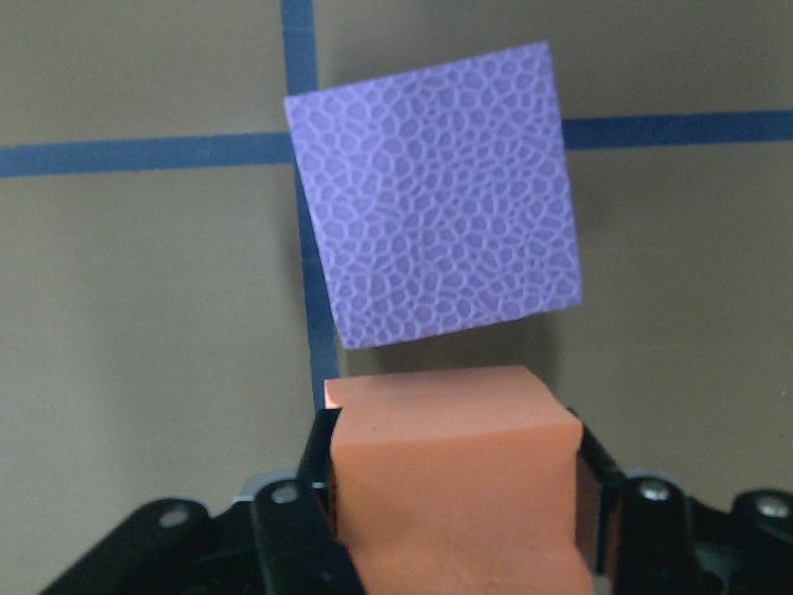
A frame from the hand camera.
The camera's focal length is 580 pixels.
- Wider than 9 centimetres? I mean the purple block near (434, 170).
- No
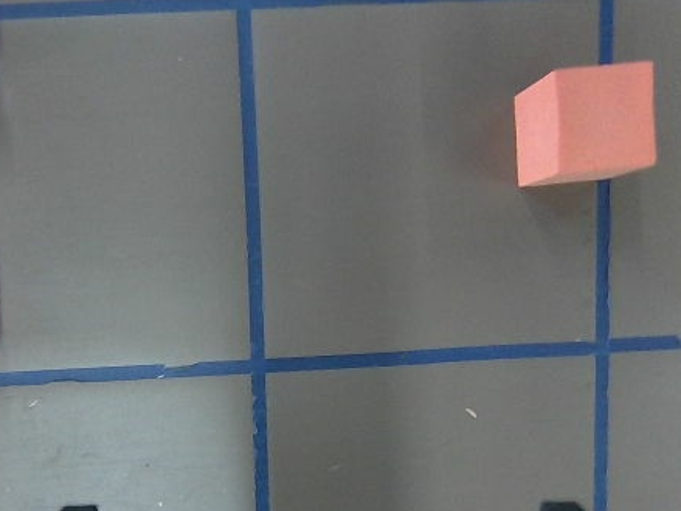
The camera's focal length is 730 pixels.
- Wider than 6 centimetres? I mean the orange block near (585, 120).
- Yes
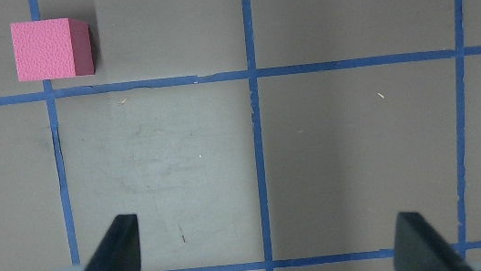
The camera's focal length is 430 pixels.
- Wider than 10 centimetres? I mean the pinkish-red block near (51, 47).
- No
